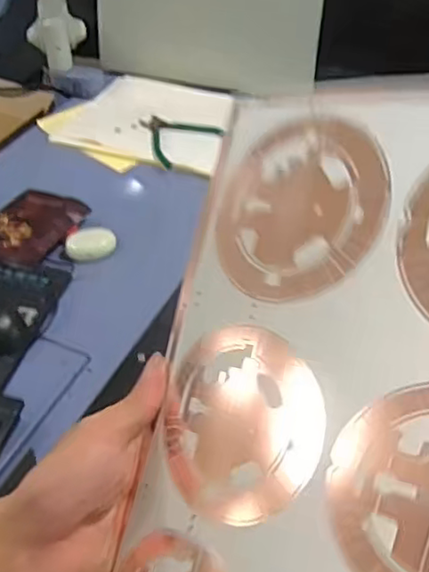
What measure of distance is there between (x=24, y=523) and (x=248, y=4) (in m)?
0.941

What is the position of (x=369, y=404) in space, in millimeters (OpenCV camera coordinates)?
(62, 49, 276)

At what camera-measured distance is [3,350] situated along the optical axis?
61.2 centimetres

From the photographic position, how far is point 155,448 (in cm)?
33.8

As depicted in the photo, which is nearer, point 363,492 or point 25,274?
point 363,492

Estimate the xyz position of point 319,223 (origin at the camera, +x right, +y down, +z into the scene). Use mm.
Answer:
(47, -28, 307)

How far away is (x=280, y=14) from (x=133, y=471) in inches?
35.37

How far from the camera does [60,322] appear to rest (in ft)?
2.129

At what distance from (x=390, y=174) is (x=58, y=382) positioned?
1.294 feet

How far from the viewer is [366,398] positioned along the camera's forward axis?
0.278 m

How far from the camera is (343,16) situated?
1020mm

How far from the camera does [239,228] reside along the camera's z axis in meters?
0.336

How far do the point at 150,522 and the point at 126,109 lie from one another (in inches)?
31.08

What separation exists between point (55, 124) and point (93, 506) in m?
0.774

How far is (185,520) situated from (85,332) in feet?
1.176

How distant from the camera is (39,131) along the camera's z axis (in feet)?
3.093

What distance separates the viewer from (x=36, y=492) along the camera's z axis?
0.303 metres

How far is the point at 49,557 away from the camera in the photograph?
1.006ft

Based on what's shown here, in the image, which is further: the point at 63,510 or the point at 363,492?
the point at 63,510

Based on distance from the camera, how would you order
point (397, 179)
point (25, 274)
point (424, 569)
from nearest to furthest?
1. point (424, 569)
2. point (397, 179)
3. point (25, 274)

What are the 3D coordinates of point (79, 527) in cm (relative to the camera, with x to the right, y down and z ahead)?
(-6.9, 12.3, 31.6)

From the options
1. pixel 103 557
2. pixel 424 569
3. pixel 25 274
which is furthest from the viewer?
pixel 25 274

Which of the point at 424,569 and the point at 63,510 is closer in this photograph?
the point at 424,569
